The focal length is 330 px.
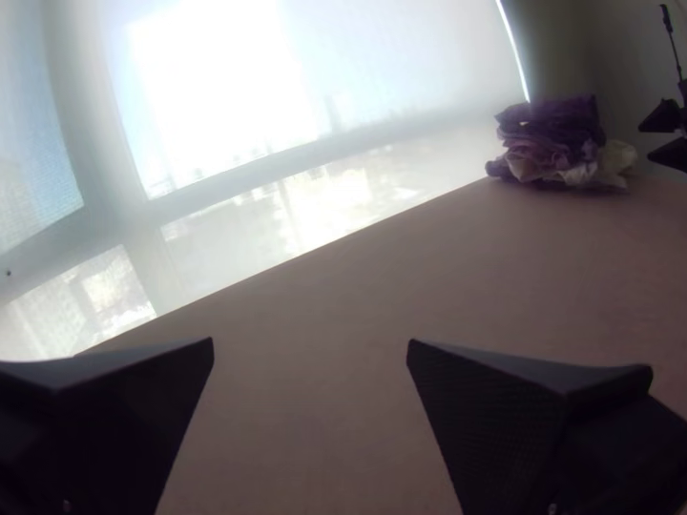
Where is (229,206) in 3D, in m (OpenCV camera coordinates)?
(-0.233, -0.106, 0.644)

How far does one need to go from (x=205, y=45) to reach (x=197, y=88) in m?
0.102

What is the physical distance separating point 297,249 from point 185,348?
654 millimetres

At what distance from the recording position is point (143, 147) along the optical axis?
536 millimetres

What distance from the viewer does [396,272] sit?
423 millimetres

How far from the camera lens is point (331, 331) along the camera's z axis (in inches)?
13.23

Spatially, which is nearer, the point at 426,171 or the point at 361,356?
the point at 361,356

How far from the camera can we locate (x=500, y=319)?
0.932ft

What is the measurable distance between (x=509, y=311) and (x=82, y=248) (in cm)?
72.9

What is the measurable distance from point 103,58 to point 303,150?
1.626 feet

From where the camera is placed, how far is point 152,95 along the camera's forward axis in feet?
1.699

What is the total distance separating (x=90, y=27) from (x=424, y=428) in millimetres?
866

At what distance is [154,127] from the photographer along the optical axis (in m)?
0.536

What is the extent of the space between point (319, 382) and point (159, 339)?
25.8cm

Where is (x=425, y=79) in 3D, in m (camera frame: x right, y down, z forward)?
(0.234, -0.484, 0.790)

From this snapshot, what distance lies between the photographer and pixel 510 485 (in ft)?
0.168

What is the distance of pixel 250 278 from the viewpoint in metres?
0.512

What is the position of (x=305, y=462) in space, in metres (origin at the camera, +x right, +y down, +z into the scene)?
(-0.023, 0.141, 0.194)

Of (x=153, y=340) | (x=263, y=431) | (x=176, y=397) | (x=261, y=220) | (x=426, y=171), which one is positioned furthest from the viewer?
(x=426, y=171)

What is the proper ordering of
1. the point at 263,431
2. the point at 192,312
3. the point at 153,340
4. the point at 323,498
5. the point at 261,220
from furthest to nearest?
1. the point at 261,220
2. the point at 192,312
3. the point at 153,340
4. the point at 263,431
5. the point at 323,498

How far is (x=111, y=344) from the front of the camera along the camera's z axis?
398 mm

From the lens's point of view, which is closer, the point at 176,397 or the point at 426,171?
the point at 176,397

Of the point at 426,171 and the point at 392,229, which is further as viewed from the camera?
the point at 426,171
